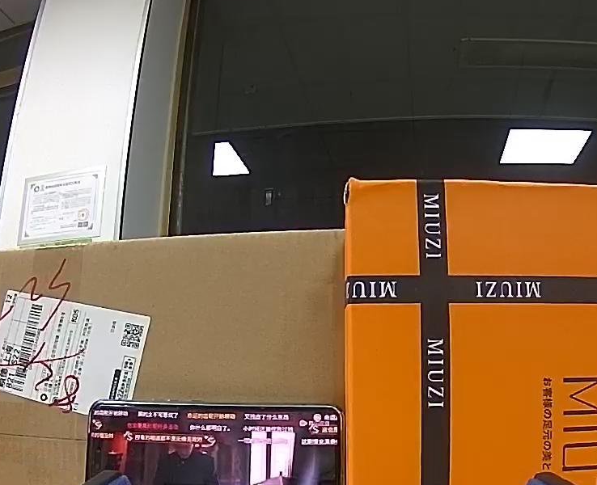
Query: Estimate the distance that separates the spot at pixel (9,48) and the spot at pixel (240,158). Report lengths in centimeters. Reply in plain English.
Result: The segment joining the spot at pixel (9,48) and the spot at pixel (240,158) has a length of 148 centimeters.
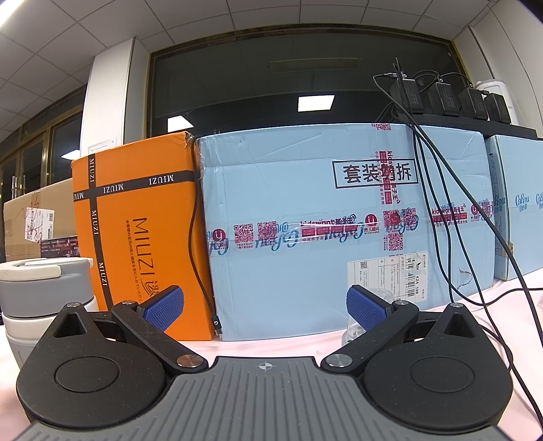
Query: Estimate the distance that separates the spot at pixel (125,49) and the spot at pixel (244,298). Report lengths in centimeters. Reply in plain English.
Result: The segment joining the spot at pixel (125,49) and the spot at pixel (244,298) has a length of 253 centimeters.
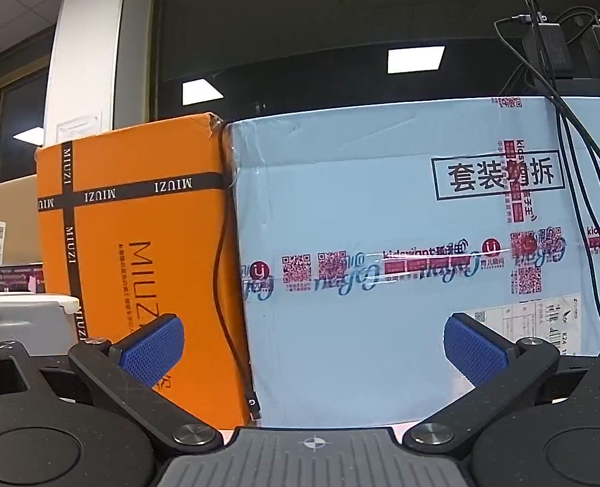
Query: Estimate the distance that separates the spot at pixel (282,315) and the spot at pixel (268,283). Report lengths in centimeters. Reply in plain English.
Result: The segment joining the spot at pixel (282,315) and the spot at pixel (268,283) has a length of 3 centimeters.
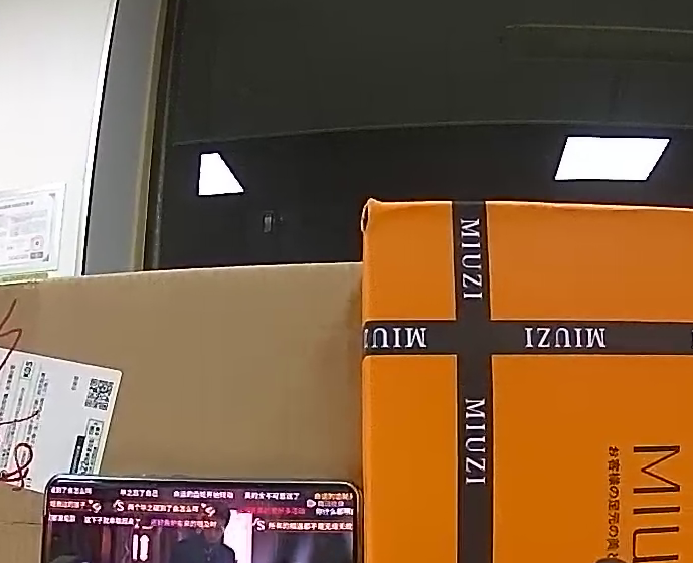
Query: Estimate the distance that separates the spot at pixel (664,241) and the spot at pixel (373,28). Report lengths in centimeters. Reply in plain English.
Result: The segment joining the spot at pixel (664,241) and the spot at pixel (373,28) has a length of 274 centimeters.
